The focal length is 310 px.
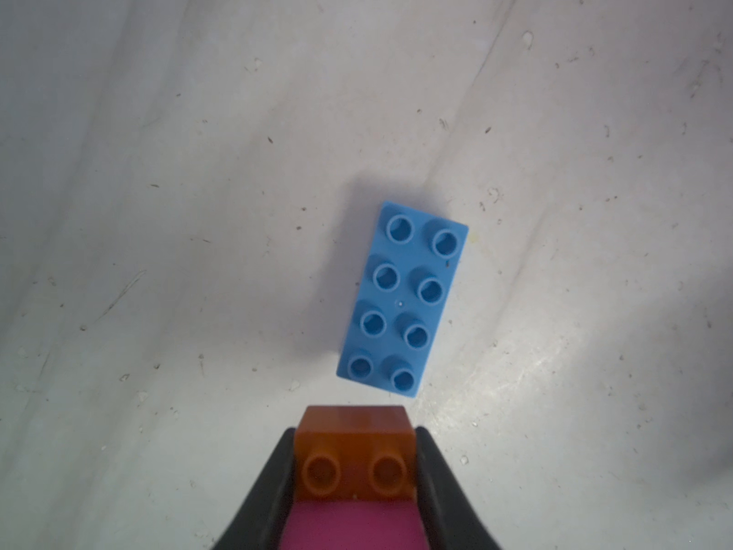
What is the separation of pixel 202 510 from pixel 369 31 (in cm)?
20.9

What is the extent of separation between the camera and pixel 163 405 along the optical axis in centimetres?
13.8

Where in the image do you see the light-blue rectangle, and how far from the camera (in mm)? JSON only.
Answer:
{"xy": [402, 298], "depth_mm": 112}

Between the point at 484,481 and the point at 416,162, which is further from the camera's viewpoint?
the point at 484,481

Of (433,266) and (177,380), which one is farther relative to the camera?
(177,380)

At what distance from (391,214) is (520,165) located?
2.34 inches

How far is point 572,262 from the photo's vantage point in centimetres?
13.0

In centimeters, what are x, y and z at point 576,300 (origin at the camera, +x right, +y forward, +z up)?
(8.8, 13.2, -1.0)

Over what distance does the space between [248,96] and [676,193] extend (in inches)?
6.83

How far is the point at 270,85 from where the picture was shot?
118 millimetres

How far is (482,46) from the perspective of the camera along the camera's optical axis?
11.7 centimetres

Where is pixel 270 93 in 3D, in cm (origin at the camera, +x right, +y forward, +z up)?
(-3.7, 11.8, 6.6)

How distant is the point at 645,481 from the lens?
5.75 inches

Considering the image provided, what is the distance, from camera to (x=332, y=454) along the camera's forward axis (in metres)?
0.08

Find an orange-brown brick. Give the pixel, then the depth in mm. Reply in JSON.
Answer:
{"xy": [353, 453], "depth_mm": 78}

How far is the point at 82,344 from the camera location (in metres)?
0.13

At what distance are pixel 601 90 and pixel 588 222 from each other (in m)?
0.05

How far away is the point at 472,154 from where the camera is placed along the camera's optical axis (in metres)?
0.12

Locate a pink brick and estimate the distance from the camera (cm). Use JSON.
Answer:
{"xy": [353, 525], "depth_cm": 7.2}
